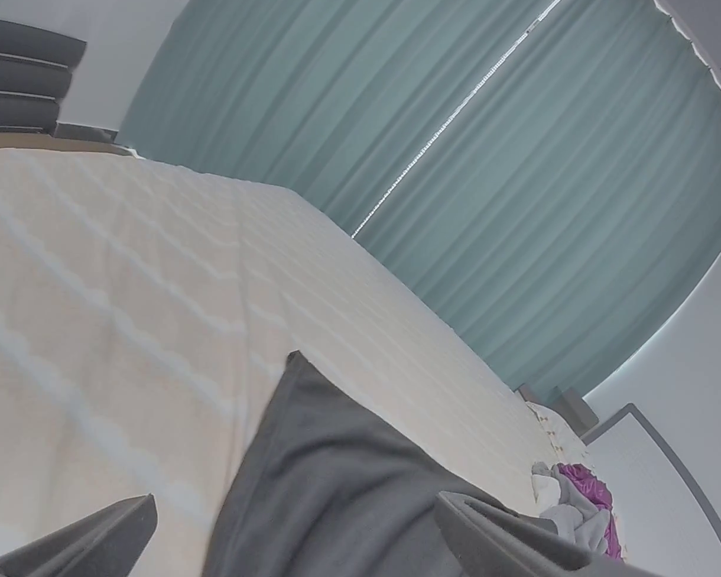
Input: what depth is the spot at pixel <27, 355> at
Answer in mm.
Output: Approximately 108 mm.
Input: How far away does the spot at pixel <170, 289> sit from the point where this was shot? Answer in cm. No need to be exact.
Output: It's about 25 cm away.
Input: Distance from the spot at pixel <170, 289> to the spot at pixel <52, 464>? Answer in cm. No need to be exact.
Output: It comes to 19 cm.
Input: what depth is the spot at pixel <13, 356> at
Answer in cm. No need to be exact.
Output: I'd estimate 10 cm.
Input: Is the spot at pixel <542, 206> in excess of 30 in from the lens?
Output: yes
